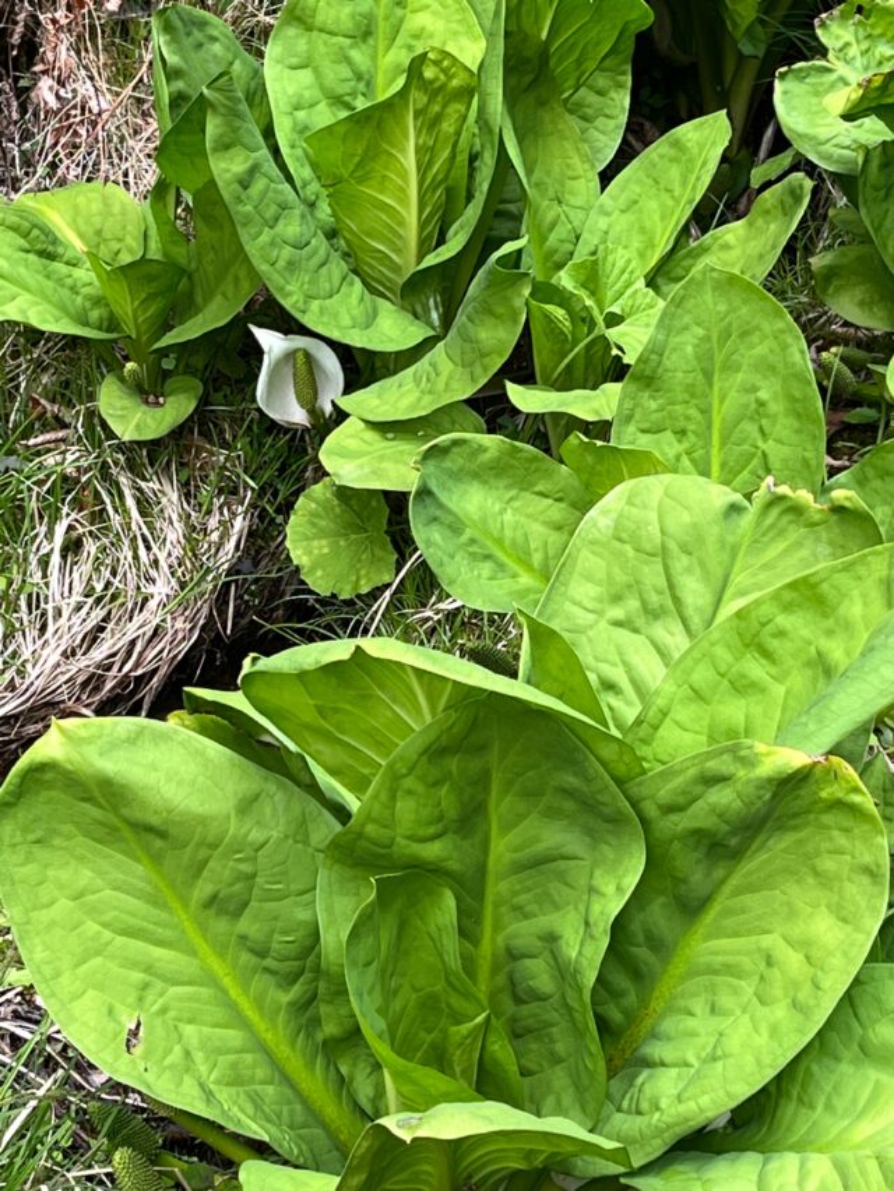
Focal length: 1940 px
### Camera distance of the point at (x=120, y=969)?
~1.25m

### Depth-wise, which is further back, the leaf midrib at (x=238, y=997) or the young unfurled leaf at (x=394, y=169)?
the young unfurled leaf

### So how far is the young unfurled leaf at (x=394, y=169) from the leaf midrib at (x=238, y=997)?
~0.79m

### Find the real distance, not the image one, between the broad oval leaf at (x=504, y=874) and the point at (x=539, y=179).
~0.76m

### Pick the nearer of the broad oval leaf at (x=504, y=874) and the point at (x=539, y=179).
the broad oval leaf at (x=504, y=874)

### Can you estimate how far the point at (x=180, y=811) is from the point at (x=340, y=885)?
~0.11m

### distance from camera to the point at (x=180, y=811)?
~1.24m

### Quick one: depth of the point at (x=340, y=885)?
~1.25m

